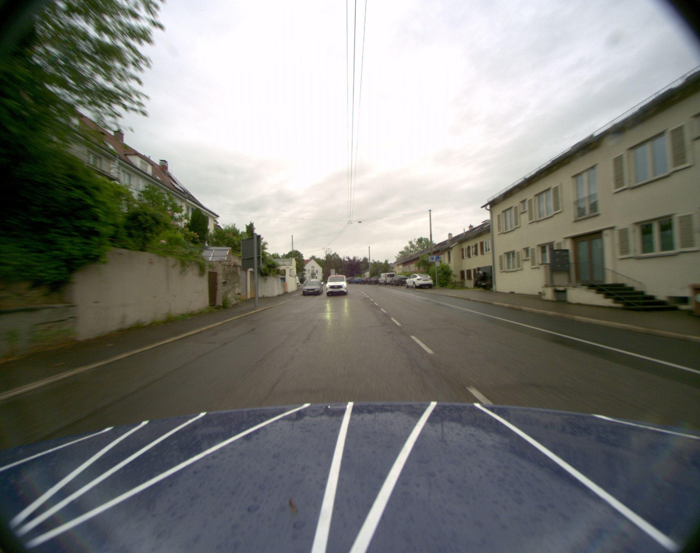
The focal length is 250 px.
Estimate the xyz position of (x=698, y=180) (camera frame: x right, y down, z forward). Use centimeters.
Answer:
(1044, -295, 738)

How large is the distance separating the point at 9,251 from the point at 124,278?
8.55 ft

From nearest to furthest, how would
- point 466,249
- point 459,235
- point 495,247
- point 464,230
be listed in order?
point 495,247 < point 466,249 < point 464,230 < point 459,235

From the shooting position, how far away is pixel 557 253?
11416 mm

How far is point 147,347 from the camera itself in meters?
6.52

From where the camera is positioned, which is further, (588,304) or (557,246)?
(557,246)

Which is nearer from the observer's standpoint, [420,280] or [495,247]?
[495,247]

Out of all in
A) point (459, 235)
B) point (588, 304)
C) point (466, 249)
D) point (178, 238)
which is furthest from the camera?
point (459, 235)

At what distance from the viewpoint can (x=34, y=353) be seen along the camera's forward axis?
219 inches

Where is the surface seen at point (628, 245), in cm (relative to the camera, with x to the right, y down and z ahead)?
(1042, -126, 923)

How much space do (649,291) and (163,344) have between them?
15886 millimetres

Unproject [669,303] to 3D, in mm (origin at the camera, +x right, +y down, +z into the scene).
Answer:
(10681, 826, 8259)

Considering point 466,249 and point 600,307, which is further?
point 466,249

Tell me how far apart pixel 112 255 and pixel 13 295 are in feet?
6.98

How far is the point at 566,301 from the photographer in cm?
1062

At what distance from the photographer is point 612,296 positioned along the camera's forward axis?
8.86 meters

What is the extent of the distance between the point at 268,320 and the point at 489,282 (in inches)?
648

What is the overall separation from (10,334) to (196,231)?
25208mm

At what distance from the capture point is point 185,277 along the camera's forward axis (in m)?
10.8

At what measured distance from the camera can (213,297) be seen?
44.0 ft

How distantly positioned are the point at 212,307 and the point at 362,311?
7.85 metres

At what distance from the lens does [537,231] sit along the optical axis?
1379 cm

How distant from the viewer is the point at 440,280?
2745 centimetres
